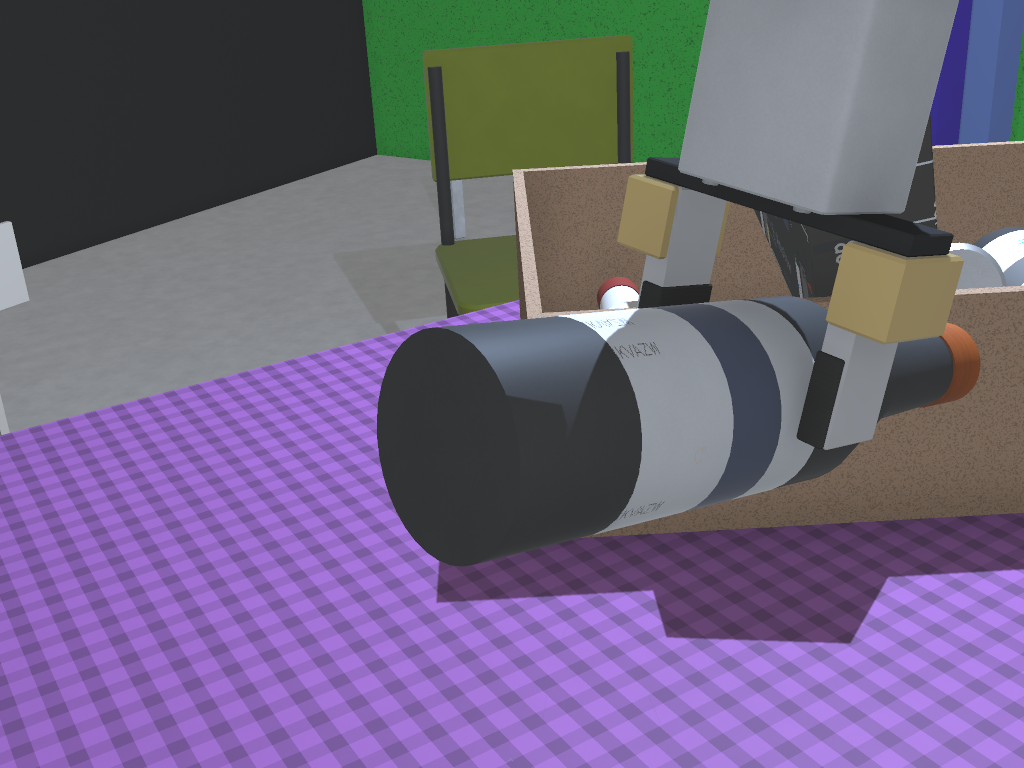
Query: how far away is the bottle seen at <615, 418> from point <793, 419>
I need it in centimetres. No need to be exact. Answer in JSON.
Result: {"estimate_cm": 7}
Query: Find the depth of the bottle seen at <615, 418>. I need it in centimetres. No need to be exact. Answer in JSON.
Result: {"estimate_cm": 29}
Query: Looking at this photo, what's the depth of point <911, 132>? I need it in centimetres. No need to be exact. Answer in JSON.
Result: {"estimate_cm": 32}
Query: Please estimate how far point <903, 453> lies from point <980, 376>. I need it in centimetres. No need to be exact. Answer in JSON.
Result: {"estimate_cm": 5}
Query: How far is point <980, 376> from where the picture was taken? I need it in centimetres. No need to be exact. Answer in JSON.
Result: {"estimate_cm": 56}
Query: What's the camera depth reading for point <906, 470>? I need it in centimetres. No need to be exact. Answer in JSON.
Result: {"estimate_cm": 58}
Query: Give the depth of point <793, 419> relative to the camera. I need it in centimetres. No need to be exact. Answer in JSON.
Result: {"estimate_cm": 33}
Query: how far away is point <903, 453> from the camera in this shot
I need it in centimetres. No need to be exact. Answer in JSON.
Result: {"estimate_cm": 58}
